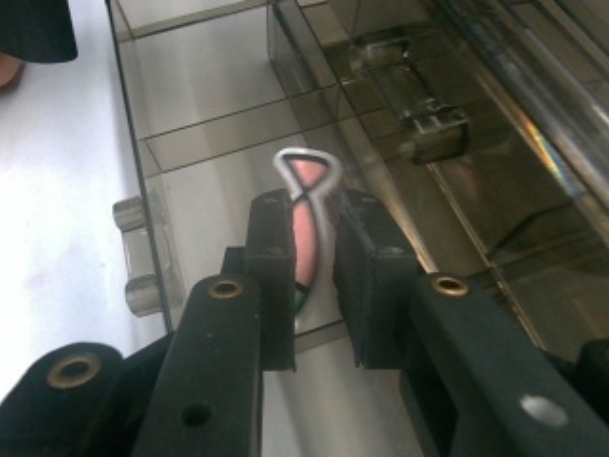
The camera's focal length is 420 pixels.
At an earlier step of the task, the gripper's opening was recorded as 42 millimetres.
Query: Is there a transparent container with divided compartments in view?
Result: Yes, a transparent container with divided compartments is in view.
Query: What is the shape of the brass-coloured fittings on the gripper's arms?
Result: The brass-coloured fittings are round and ring-shaped.
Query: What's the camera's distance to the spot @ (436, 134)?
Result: 8.1cm
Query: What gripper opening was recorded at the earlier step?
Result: The recorded gripper opening was 42 millimetres.
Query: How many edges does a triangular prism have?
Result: A triangular prism has nine edges.
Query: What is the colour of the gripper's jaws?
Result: The gripper's jaws are black.
